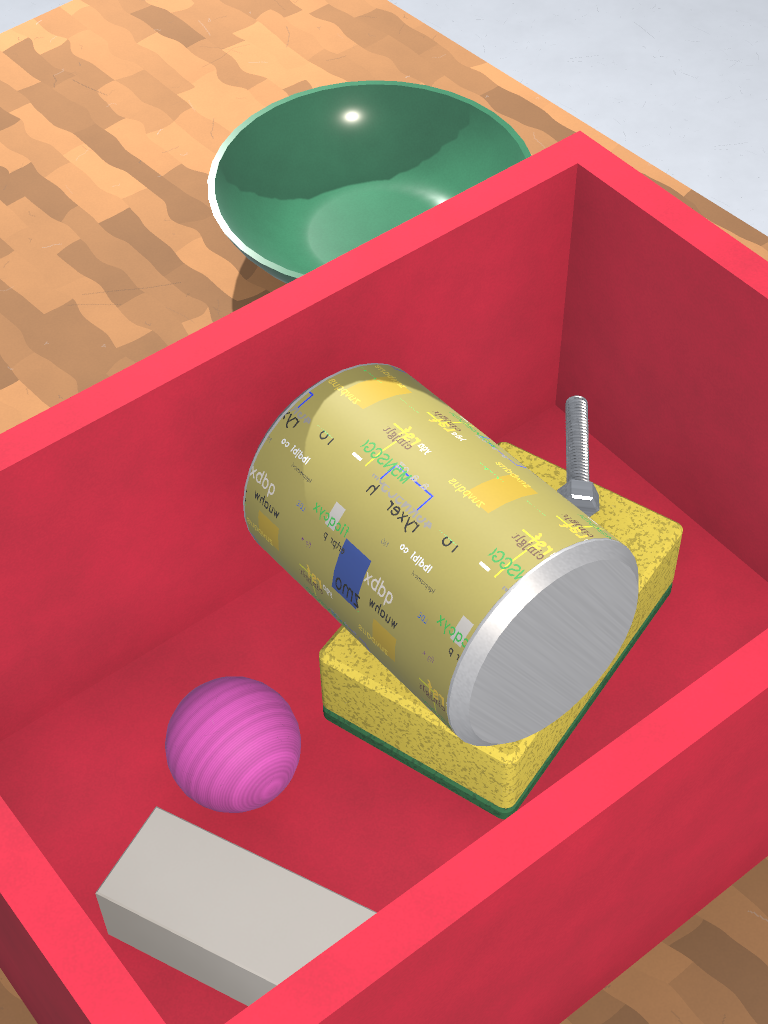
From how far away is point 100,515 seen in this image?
0.506 m

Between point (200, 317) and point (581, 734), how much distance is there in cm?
25.1

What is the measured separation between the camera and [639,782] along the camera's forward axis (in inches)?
15.62

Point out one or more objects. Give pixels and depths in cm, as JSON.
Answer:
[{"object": "bowl", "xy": [349, 168], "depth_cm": 73.3}, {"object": "block", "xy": [219, 909], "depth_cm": 47.4}]

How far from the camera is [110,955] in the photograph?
1.213 ft

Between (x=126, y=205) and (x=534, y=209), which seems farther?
(x=126, y=205)

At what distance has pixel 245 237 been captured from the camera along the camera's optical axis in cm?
68.5

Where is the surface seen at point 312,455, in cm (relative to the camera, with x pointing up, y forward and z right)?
(1.7, 49.4, -2.2)

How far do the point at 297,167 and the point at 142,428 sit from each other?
26.7 centimetres

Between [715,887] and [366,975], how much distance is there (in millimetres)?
171

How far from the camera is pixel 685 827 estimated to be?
0.442 meters

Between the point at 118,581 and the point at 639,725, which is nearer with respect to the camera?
the point at 639,725

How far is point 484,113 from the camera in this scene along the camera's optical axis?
71.4 centimetres

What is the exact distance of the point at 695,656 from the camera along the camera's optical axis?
1.847ft

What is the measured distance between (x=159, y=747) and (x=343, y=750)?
0.200 feet

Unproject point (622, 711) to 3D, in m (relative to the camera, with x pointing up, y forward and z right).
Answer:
(-0.067, 0.549, 0.080)

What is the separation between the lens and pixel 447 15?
76.35 inches
